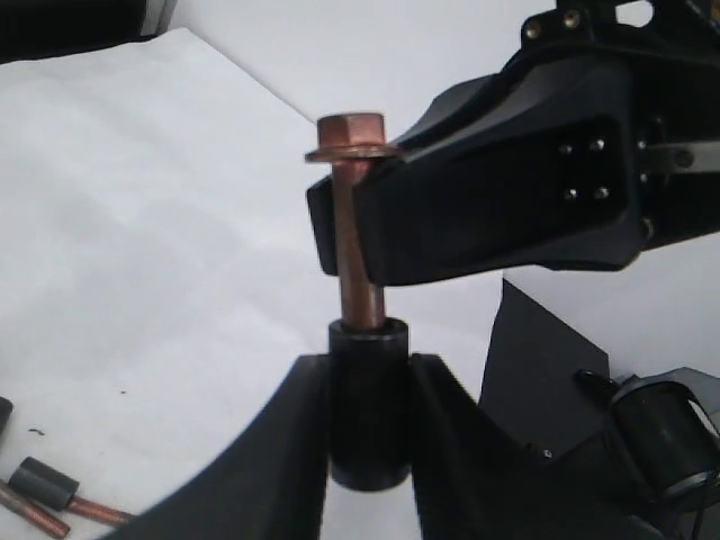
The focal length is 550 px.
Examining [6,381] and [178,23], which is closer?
[6,381]

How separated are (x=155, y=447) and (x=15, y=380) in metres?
0.10

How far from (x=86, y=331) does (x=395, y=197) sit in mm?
366

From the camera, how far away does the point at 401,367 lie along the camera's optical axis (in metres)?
0.11

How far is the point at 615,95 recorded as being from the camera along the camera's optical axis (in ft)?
0.42

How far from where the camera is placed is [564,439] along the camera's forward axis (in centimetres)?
60.5

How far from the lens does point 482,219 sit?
0.12m

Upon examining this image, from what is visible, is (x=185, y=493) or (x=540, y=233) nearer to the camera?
(x=185, y=493)

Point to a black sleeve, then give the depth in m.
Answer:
(367,450), 0.108 m

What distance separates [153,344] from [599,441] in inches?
15.36

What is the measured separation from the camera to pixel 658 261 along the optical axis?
0.73 metres

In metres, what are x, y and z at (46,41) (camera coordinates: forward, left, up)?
(0.637, 0.357, 0.233)

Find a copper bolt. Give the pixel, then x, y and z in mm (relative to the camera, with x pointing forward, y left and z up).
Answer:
(357, 276), at (113, 1, -6)

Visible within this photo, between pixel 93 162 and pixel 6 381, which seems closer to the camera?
pixel 6 381

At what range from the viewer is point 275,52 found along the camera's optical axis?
31.23 inches

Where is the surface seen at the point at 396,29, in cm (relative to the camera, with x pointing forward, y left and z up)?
(71.8, -4.6, 27.8)

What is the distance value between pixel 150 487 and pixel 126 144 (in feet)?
1.16

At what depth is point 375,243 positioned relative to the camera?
11.2cm

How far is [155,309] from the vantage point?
448 millimetres
